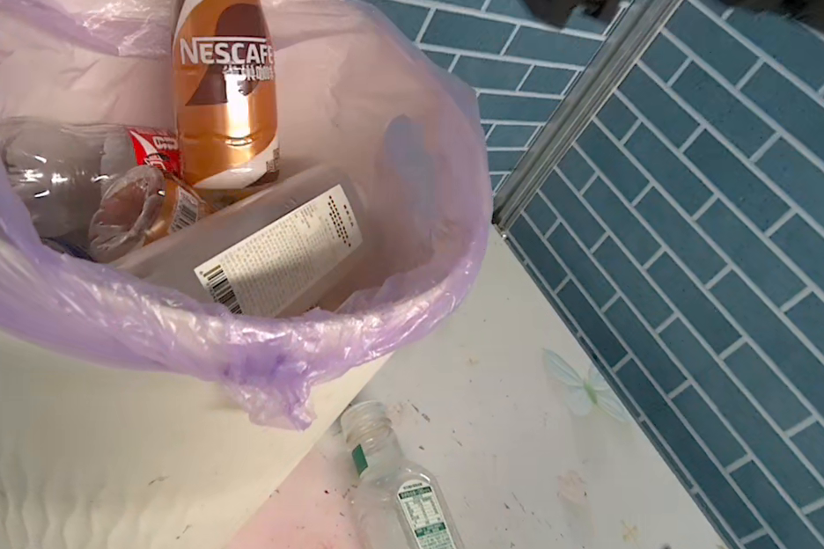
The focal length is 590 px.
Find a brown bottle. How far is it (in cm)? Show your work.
Position in the image: (224, 52)
Edges: (177, 21), (263, 16)
Size in pixels = sqrt((263 - 177)**2 + (21 - 16)**2) = 86 px
Real size ~ 4.3 cm
Distance = focal length * real size / size in pixels = 590 * 4.3 / 86 = 29.5 cm
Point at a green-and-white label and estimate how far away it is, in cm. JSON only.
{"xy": [423, 517], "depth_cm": 43.0}
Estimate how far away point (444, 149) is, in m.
0.292
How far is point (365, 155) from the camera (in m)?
0.359
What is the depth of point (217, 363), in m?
0.165
